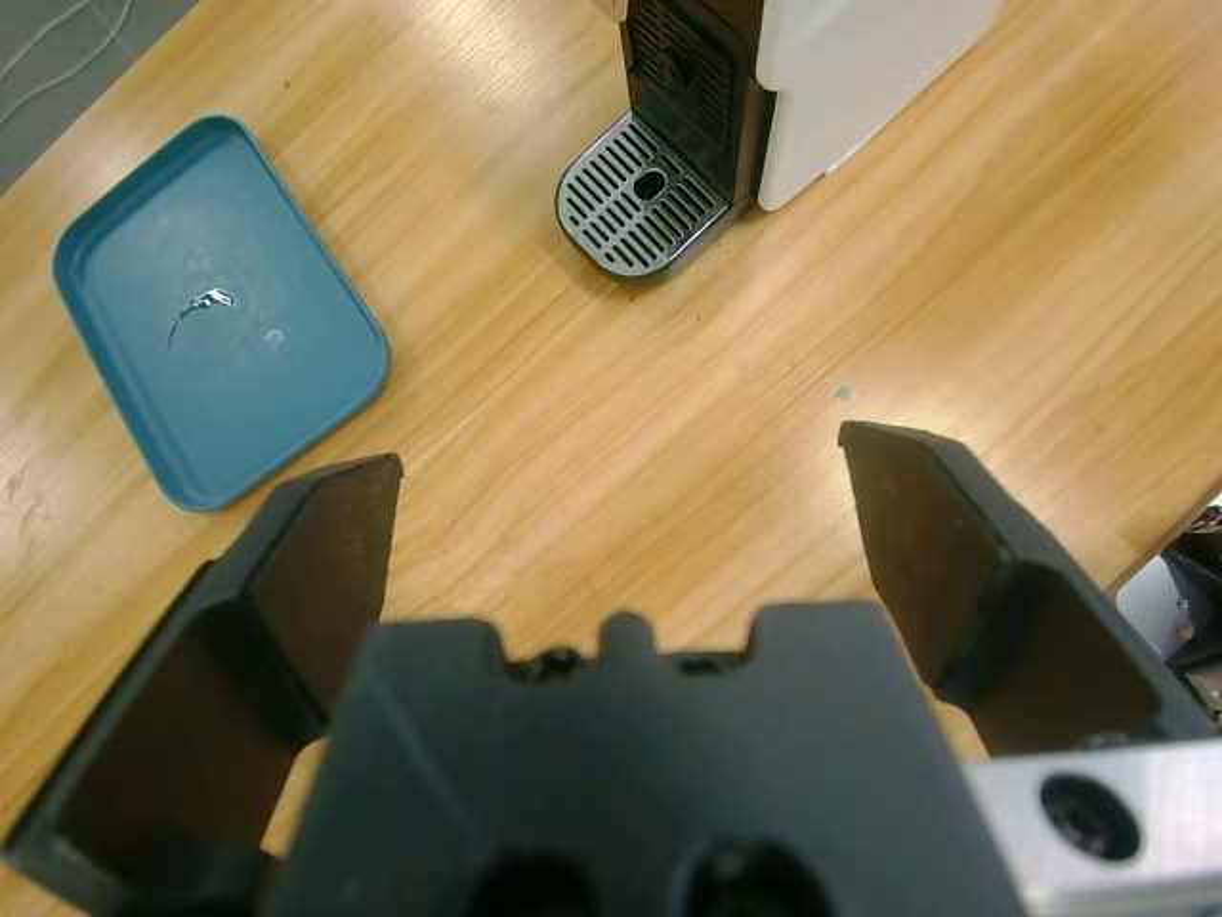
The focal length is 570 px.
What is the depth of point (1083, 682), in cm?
6.6
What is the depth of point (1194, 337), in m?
0.30
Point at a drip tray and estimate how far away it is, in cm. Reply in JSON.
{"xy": [634, 209], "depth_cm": 31.8}
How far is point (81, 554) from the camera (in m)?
0.37
